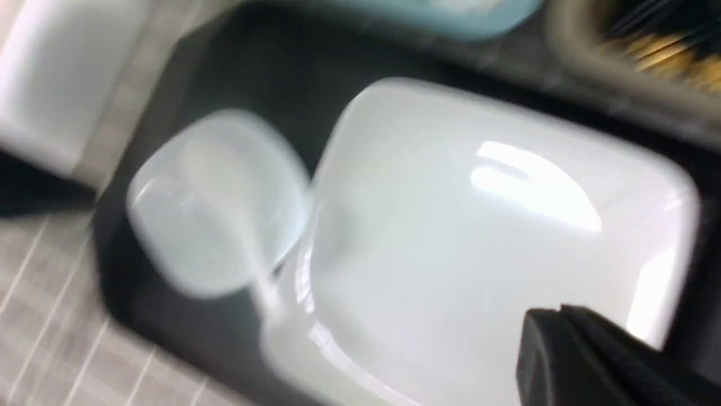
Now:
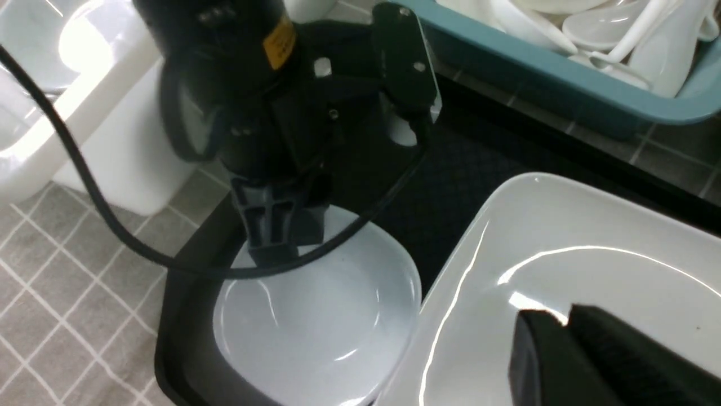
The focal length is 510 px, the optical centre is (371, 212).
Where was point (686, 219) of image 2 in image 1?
[536, 108]
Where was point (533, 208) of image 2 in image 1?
[400, 122]
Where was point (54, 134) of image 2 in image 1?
out of view
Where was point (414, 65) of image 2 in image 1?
moved
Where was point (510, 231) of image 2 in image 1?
[383, 147]
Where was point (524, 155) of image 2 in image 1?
[390, 70]
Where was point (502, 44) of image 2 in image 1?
out of view
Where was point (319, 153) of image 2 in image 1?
moved
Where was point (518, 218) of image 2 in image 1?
[388, 134]
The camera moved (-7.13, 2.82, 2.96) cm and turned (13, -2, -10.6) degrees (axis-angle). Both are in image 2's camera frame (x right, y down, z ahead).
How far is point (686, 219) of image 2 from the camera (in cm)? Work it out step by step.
In image 1: (536, 108)
Lens distortion: small
Without the rotation = (536, 108) rotated by (-13, 2, 10.6) degrees = (559, 258)
Disparity in x = 559 - 686 = -127 px
Pixels from centre = 559 - 371 = 188 px
Depth = (focal length · move right - pixels from centre · move ahead) / disparity = (510 · (-7.13) - 188 · 2.96) / (-127) = (-3636.3 - 556.48) / (-127) = -4192.78 / (-127) = 33.0 cm
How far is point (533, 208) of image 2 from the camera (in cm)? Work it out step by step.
In image 1: (400, 122)
Lens distortion: small
Without the rotation = (400, 122) rotated by (-13, 2, 10.6) degrees = (423, 246)
Disparity in x = 423 - 533 = -110 px
Pixels from centre = 423 - 371 = 52 px
Depth = (focal length · move right - pixels from centre · move ahead) / disparity = (510 · (-7.13) - 52 · 2.96) / (-110) = (-3636.3 - 153.92) / (-110) = -3790.22 / (-110) = 34.5 cm
